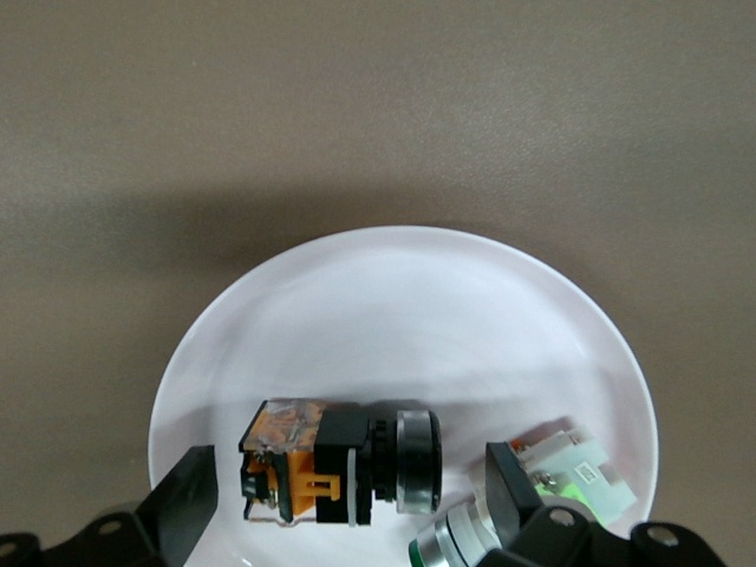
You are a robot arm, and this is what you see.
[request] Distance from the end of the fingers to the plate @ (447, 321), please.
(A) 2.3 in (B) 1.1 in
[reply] A
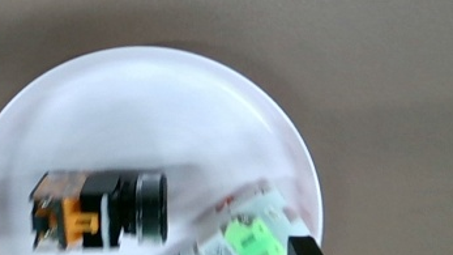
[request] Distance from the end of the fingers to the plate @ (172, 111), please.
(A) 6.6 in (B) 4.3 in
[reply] B
